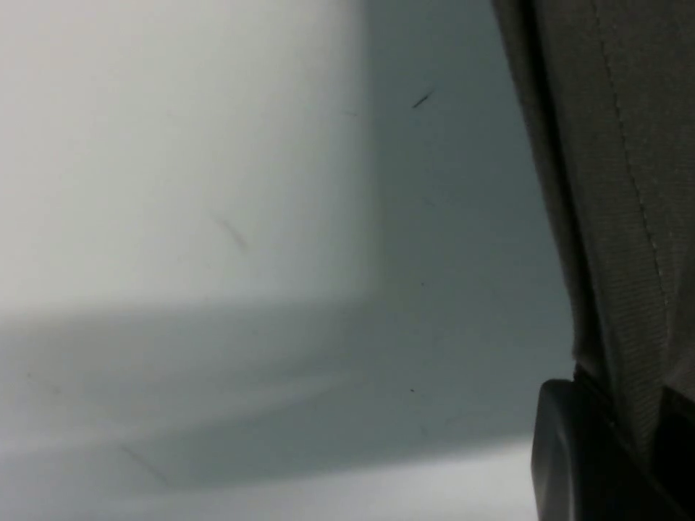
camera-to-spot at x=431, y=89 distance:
180 mm
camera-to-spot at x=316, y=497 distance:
193 mm
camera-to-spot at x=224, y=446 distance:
187 mm
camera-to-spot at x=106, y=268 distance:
176 mm
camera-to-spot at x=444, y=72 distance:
179 mm
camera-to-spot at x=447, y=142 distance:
182 mm
